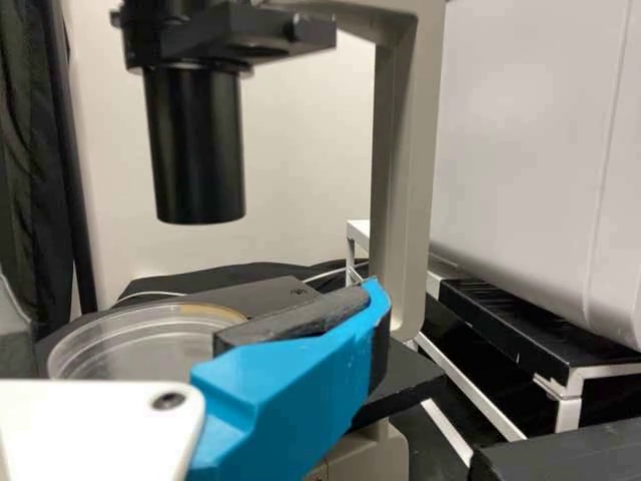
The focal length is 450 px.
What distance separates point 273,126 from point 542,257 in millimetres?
646

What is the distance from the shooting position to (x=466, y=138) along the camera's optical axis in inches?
15.92

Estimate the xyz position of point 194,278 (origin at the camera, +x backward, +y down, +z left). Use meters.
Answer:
(-0.890, 0.080, 0.242)

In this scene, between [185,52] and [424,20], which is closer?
[185,52]

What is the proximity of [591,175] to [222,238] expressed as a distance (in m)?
0.718

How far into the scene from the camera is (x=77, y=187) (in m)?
0.772

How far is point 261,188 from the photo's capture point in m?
0.906

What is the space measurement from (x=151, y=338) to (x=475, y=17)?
344 mm

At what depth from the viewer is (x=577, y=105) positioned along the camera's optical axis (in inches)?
11.58

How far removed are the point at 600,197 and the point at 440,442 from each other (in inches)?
11.97

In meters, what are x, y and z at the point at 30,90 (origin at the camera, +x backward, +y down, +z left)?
(-0.681, -0.220, 0.432)

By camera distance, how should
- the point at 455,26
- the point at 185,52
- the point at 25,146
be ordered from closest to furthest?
the point at 185,52 < the point at 455,26 < the point at 25,146

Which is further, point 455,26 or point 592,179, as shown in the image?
point 455,26

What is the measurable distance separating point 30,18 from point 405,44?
0.649 m

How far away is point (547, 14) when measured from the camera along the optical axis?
11.93 inches

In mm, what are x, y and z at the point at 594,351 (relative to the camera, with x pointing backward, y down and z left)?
(-316, 79, -193)

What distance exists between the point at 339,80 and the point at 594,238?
0.694 m

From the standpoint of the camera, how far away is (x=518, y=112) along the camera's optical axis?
0.342m

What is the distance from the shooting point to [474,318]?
1.339 ft

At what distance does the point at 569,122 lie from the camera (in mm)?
301

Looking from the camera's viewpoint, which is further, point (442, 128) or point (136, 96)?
point (136, 96)

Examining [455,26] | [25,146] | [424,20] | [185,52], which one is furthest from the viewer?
[25,146]

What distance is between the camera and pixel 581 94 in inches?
11.42
